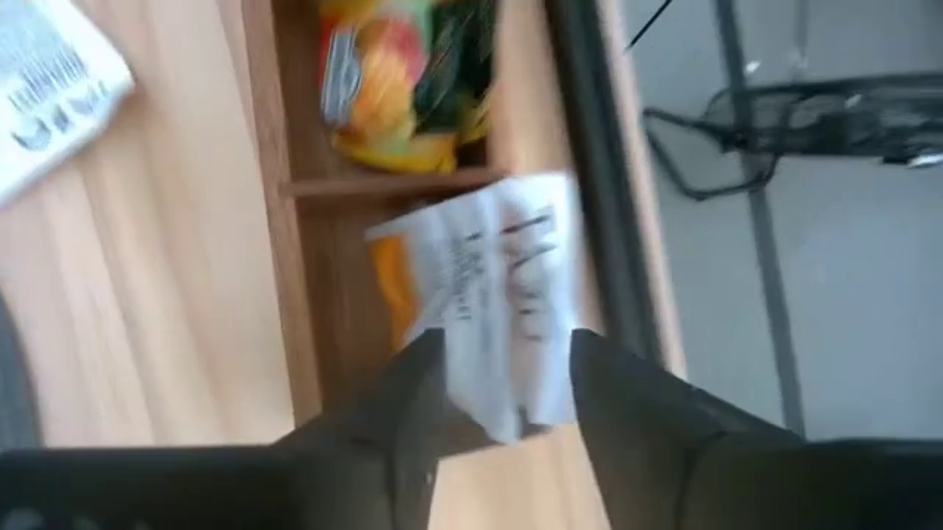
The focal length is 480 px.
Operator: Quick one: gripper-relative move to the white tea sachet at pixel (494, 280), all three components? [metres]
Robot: 0.003 left, then 0.007 up, then 0.025 forward
